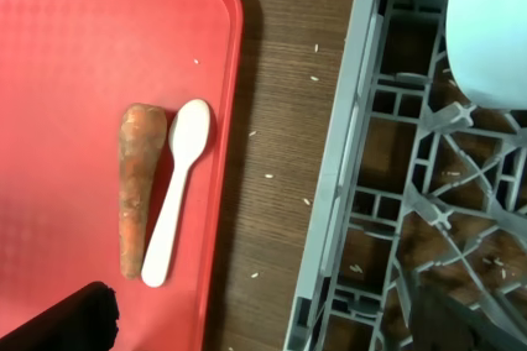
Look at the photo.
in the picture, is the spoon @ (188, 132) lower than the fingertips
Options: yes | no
no
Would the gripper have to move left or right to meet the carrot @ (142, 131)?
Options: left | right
left
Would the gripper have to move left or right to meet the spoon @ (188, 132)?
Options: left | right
left
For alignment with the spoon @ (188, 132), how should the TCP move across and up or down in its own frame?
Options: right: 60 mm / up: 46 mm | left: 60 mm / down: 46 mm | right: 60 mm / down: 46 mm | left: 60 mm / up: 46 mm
left: 60 mm / down: 46 mm
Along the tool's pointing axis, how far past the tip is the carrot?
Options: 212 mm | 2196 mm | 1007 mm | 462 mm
212 mm
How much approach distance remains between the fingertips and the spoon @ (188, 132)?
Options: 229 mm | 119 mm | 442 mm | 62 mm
229 mm
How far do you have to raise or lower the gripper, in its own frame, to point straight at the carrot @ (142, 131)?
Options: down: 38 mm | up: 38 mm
down: 38 mm
